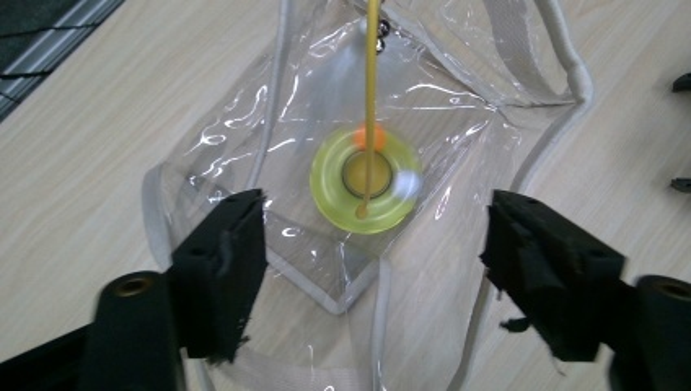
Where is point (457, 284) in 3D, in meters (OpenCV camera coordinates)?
(0.099, 0.079, 0.314)

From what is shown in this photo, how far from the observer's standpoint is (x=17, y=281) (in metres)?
0.300

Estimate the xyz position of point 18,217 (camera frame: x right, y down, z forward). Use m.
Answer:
(-0.284, 0.019, 0.305)

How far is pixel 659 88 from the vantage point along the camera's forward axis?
34.5 cm

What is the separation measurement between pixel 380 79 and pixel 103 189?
26.9 centimetres

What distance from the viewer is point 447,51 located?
335 millimetres

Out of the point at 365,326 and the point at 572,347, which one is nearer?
the point at 572,347

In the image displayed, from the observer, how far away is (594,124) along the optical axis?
337 millimetres

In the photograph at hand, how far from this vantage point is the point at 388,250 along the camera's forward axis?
0.313 metres

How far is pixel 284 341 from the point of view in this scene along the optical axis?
11.93 inches

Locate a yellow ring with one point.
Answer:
[367, 178]

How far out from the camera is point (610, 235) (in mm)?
325

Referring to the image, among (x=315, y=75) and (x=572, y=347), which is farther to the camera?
(x=315, y=75)

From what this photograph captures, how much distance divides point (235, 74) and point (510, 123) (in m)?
0.262

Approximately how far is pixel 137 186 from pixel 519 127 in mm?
353

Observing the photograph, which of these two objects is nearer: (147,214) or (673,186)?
(147,214)

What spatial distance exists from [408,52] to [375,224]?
17.3 cm

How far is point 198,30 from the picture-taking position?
1.086 ft
